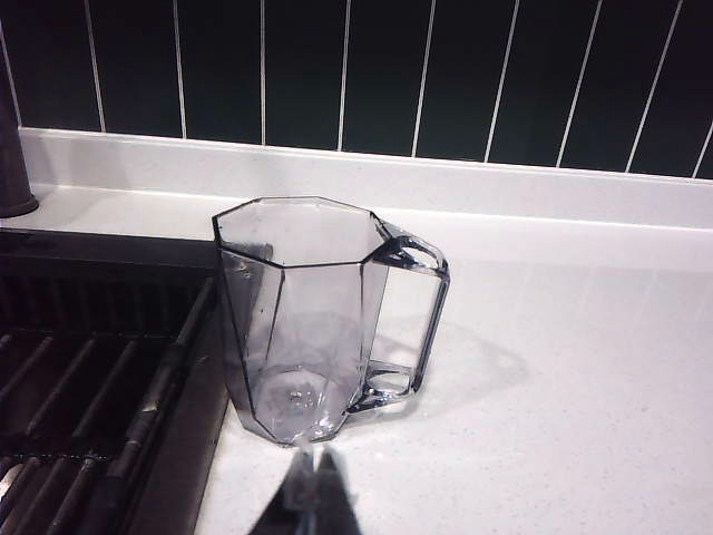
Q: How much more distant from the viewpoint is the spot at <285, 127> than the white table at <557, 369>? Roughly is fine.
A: around 0.19 m
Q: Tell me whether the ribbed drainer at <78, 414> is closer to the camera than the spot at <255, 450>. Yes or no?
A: no
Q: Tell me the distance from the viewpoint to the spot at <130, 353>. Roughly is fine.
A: around 0.39 m
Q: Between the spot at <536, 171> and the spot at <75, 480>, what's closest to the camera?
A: the spot at <75, 480>
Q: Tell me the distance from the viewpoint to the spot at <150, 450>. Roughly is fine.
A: around 0.24 m
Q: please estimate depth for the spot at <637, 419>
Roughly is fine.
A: around 0.28 m
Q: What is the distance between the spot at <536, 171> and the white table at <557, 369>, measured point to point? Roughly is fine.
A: around 0.28 m
